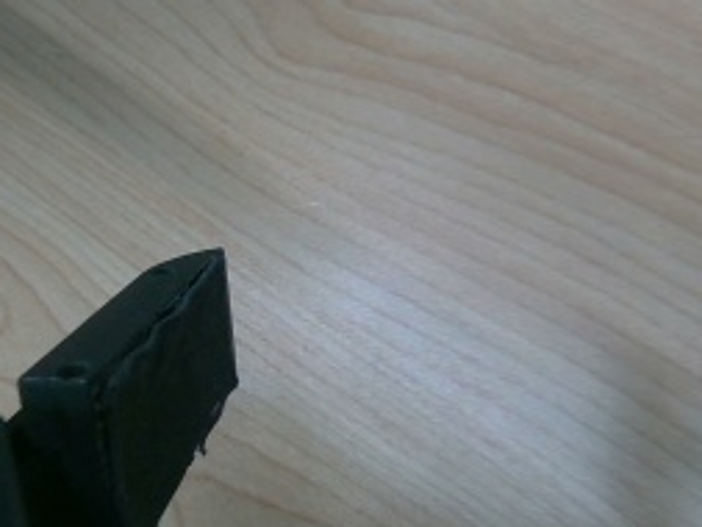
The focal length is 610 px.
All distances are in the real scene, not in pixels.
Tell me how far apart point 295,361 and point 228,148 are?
5.8 cm

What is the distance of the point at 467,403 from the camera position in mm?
121

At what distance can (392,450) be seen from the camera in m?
0.120

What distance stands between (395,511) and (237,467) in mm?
32

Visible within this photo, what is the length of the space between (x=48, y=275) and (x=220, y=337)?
0.243 ft

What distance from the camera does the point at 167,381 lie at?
0.251 ft

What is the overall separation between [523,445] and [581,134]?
0.247 feet

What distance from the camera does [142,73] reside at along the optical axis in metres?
0.168

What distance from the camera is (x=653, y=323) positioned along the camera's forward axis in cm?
12.1

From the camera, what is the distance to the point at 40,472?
0.218 feet

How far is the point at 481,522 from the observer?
11.2 cm

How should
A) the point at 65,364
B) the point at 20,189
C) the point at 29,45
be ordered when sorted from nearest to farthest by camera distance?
the point at 65,364 < the point at 20,189 < the point at 29,45

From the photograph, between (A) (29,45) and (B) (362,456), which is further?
(A) (29,45)

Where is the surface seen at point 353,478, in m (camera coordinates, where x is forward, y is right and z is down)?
(0.119, 0.001, 0.042)

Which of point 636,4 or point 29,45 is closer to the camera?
point 636,4

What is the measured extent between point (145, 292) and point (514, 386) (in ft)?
0.242

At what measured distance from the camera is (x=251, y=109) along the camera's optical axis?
0.158 meters

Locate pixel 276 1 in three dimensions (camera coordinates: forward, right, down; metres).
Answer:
(0.172, -0.021, -0.075)

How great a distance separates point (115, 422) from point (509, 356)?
0.081 m

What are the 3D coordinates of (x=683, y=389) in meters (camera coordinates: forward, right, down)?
(0.115, 0.067, 0.026)

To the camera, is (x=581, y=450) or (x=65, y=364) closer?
(x=65, y=364)

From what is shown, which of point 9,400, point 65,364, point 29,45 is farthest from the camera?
point 29,45

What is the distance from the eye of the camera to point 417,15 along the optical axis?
6.44 inches
